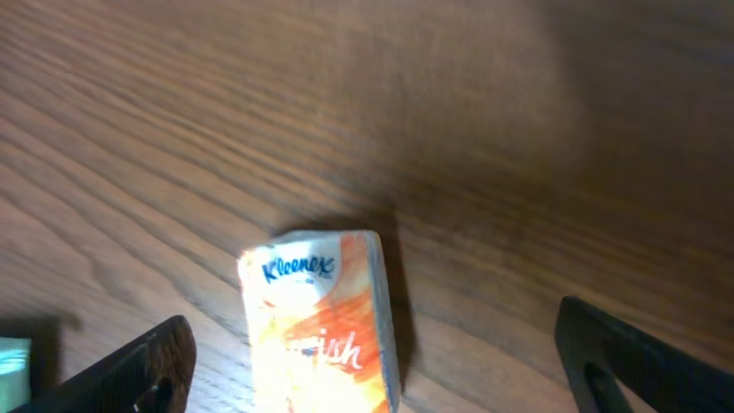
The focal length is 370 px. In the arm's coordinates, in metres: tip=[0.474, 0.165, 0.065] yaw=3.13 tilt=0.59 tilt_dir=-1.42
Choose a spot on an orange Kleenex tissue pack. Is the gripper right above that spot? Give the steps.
Orange Kleenex tissue pack: at (312, 275)
Going straight down, the gripper lands at: (375, 317)
Error right in the picture ≈ -0.023 m
Error up in the picture ≈ 0.015 m
Picture right, in the arm's axes = (cos(yaw), sin(yaw)) = (cos(3.13), sin(3.13)) = (-1.000, 0.012)
Picture up, in the arm's axes = (-sin(yaw), cos(yaw)) = (-0.012, -1.000)
Move = error right × picture right + error up × picture up = -0.023 × (-1.000, 0.012) + 0.015 × (-0.012, -1.000) = (0.023, -0.015) m
Target = tip + move = (0.474, 0.165) + (0.023, -0.015) = (0.497, 0.150) m
Length of the move = √(0.023² + (-0.015)²) = 0.027 m
Lined up (within 0.02 m)? 0.027 ≥ 0.02, so no
